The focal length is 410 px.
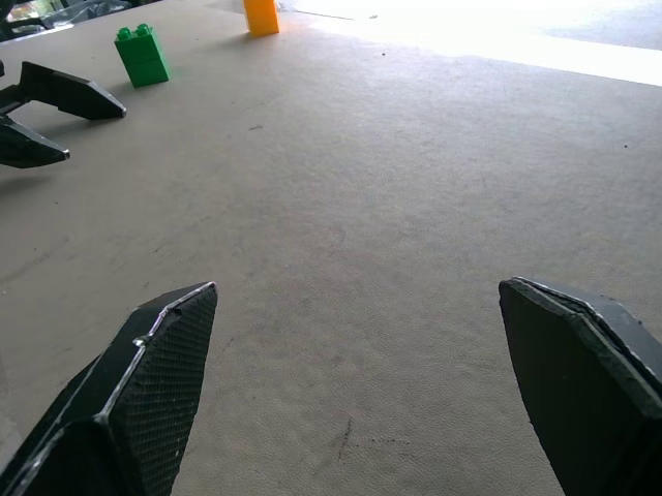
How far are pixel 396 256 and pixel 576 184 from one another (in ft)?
0.298

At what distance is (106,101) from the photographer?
1.012 ft

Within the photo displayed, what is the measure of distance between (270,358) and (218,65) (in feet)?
1.059

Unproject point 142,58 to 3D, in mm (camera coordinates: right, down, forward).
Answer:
(-155, -161, 345)

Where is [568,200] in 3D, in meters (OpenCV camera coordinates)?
(0.104, -0.020, 0.173)

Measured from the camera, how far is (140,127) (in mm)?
297

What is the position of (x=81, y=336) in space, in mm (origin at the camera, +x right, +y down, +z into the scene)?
(-96, 35, 160)

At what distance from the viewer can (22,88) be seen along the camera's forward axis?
0.948 feet

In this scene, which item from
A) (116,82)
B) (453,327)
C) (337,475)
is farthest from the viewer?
(116,82)

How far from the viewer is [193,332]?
88 millimetres

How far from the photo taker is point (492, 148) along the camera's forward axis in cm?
21.2

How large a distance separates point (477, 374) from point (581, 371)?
5.8cm

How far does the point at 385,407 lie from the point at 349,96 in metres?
0.224

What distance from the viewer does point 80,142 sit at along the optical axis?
29.4 centimetres

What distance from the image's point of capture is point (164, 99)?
332mm

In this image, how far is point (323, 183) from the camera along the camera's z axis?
0.208 meters

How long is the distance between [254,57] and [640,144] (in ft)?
1.024

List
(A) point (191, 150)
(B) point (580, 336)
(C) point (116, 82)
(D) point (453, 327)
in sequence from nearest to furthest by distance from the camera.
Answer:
(B) point (580, 336)
(D) point (453, 327)
(A) point (191, 150)
(C) point (116, 82)

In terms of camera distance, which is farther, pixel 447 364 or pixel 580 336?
pixel 447 364

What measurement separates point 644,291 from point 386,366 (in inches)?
3.51

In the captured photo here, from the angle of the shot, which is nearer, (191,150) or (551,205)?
(551,205)

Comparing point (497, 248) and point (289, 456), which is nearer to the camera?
point (289, 456)

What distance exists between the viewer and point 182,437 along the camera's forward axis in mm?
79
